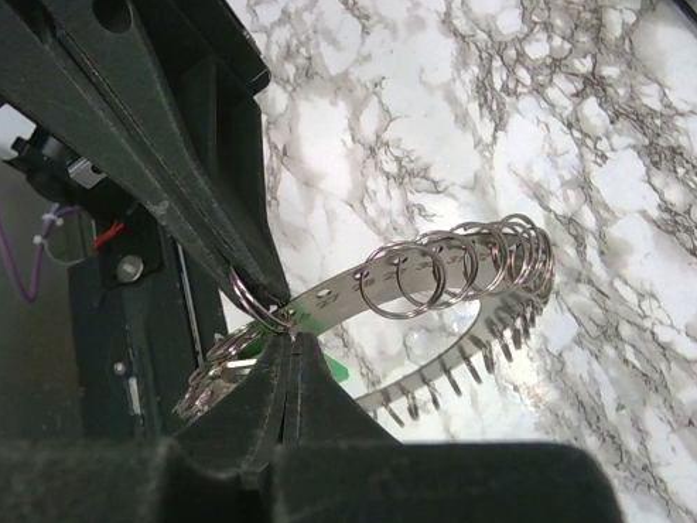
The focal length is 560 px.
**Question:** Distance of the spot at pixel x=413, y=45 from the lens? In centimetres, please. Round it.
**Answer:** 57 centimetres

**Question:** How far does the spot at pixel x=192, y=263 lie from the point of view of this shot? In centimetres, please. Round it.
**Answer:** 55 centimetres

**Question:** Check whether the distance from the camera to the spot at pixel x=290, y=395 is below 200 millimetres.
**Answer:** yes

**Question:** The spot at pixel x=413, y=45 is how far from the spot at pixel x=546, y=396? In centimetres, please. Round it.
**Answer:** 36 centimetres

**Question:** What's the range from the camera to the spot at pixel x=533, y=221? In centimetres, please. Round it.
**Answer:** 46 centimetres

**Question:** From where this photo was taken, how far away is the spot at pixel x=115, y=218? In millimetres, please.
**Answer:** 573 millimetres

